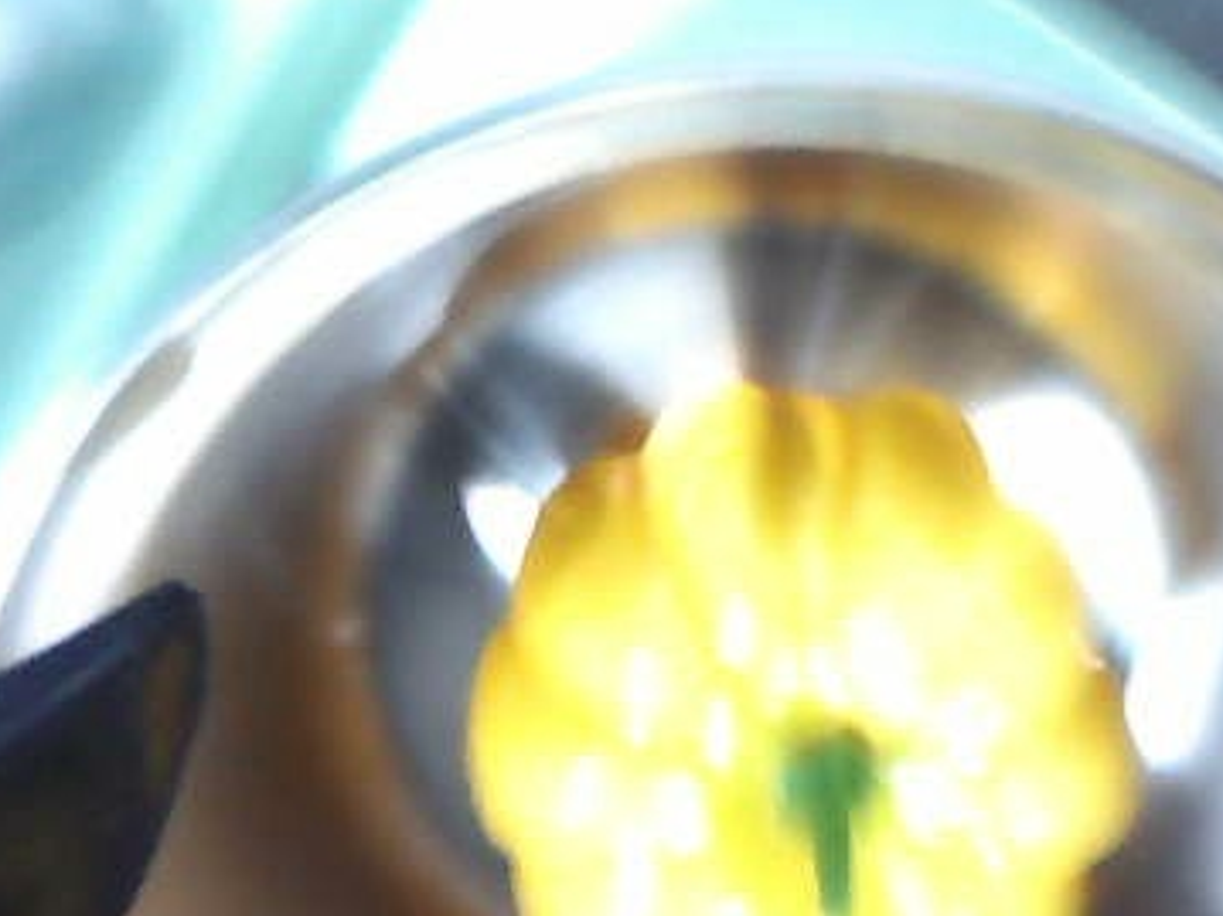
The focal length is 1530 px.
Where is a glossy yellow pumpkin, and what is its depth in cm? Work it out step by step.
Position in the image: (809, 727)
Edges: (513, 867), (1080, 616)
Apparent span = √((1080 - 513)² + (867 - 616)²) = 620 px
Physical span ≈ 7.1 cm
Distance = focal length · physical span / apparent span = 1530 · 7.1 / 620 = 17.5 cm
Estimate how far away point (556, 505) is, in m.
0.185
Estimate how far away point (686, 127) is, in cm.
17.1
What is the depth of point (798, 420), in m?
0.179
